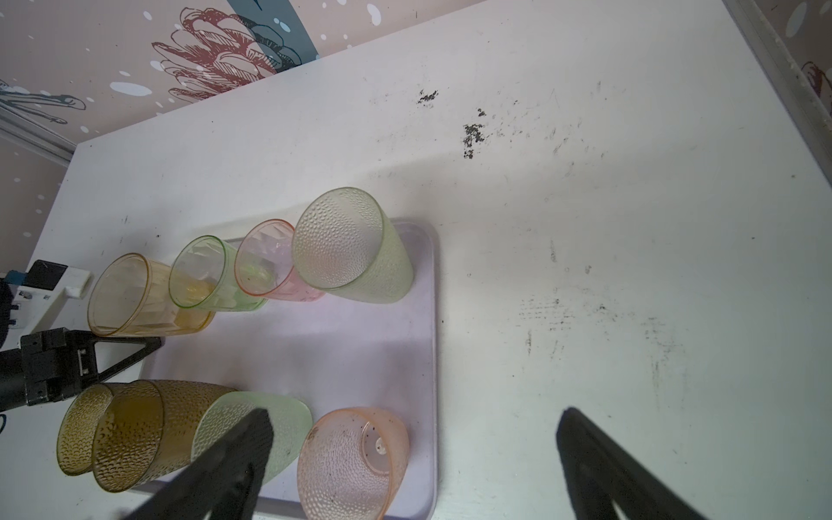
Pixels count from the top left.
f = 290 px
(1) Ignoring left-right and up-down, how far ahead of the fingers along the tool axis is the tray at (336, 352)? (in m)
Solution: 0.176 metres
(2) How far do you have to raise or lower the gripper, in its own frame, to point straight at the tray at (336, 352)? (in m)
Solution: 0.142 metres down
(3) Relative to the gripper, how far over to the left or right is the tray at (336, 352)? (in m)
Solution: 0.081 metres to the left
